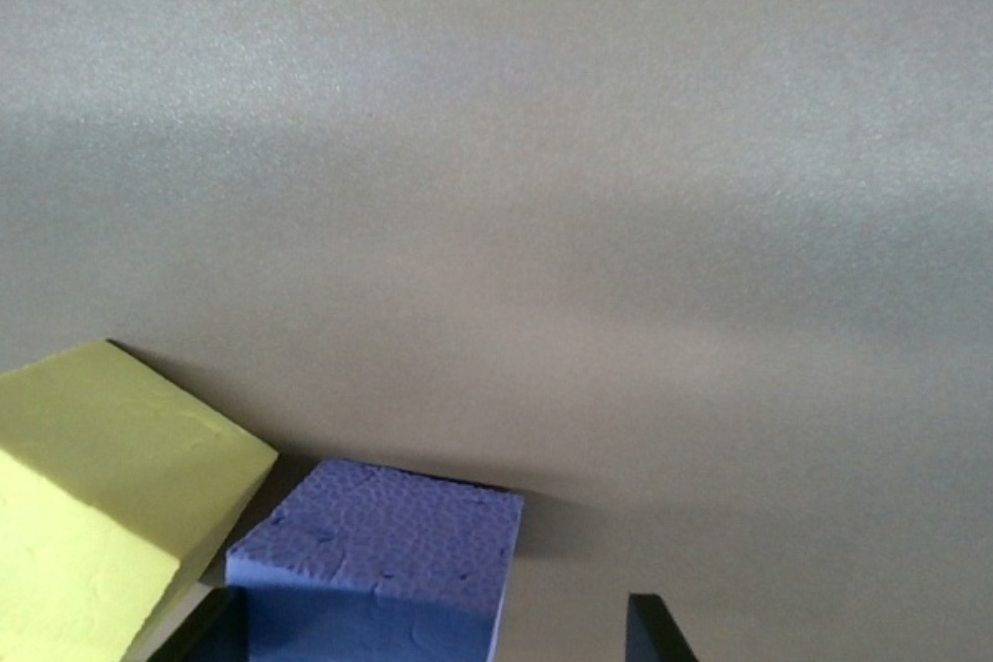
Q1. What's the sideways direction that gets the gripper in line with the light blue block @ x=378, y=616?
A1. left

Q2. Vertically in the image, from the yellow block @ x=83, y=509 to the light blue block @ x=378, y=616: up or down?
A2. down

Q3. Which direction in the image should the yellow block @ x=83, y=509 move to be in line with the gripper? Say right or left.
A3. right

